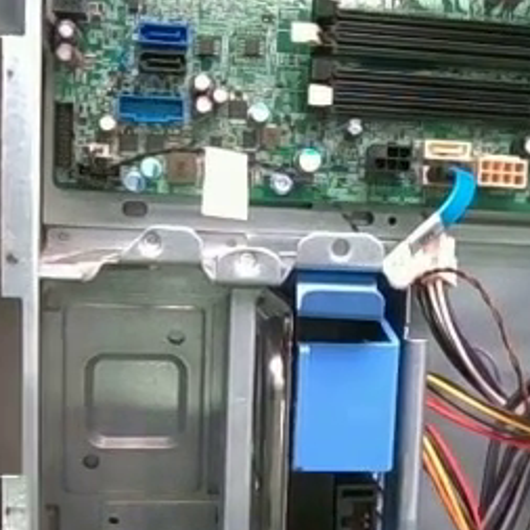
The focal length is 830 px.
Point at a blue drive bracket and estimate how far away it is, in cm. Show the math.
Location: (348, 346)
Edges: (344, 471), (349, 272)
Apparent size = √((349 - 344)² + (471 - 272)²) = 199 px
True size ≈ 4.0 cm
Distance from the camera = focal length × true size / apparent size = 830 × 4.0 / 199 = 16.7 cm
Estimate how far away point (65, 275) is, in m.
0.16
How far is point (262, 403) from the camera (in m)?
0.17
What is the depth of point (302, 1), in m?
0.29
